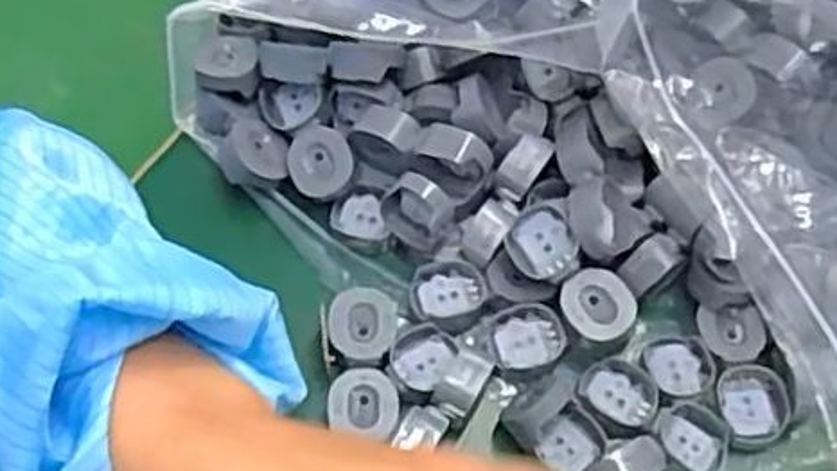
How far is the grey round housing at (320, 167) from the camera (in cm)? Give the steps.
Edges: (320, 123), (320, 202)
Real span ≈ 3.1 cm
Apparent span = 202 - 123 = 79 px
Focal length ≈ 1060 px
Depth = focal length × real span / apparent span = 1060 × 3.1 / 79 = 41.6 cm
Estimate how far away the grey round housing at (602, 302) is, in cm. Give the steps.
Edges: (558, 307), (638, 307)
Real span ≈ 2.9 cm
Apparent span = 638 - 558 = 80 px
Depth = focal length × real span / apparent span = 1060 × 2.9 / 80 = 38.4 cm
